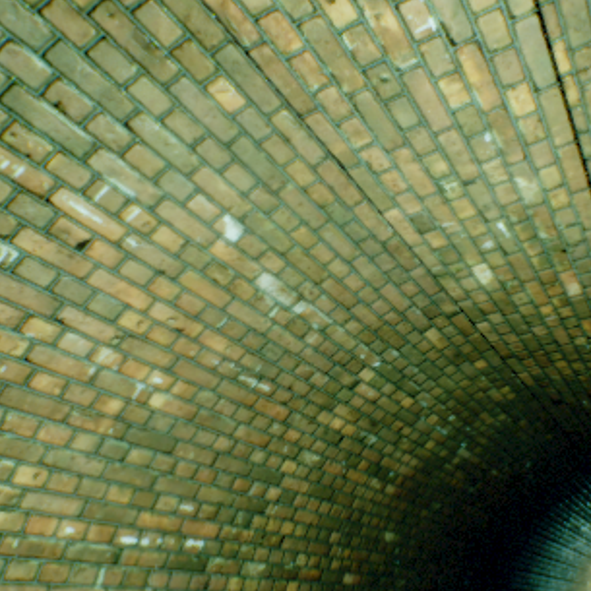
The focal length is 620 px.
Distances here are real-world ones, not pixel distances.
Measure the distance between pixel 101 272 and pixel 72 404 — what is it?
60 cm

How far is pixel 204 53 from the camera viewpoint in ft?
6.61

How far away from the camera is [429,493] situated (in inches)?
209

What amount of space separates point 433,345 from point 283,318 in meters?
1.19

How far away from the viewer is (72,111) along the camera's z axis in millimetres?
2040

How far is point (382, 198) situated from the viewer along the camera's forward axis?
8.22ft

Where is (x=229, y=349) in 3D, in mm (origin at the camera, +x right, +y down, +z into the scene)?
(-303, 269, 3040)

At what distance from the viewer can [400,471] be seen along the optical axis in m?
4.76

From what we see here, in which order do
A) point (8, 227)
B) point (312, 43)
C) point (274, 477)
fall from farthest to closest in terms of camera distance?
point (274, 477)
point (8, 227)
point (312, 43)

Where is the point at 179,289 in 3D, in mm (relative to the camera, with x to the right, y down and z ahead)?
(-475, -18, 2685)

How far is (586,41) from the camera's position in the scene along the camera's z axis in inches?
78.0

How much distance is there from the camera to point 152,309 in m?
2.67

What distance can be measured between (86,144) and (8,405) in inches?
41.4

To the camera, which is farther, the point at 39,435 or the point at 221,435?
the point at 221,435

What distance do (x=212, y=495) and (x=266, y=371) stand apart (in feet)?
2.50

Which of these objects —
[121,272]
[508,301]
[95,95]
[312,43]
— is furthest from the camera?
[508,301]

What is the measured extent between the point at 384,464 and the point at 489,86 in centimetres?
321

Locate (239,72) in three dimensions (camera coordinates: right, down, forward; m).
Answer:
(-0.17, -0.73, 2.09)

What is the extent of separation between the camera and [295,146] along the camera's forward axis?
7.79 ft

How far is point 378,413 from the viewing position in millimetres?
4124

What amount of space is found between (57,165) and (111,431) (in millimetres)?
1233

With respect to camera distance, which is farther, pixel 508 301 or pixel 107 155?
pixel 508 301

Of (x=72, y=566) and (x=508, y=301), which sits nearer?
(x=72, y=566)
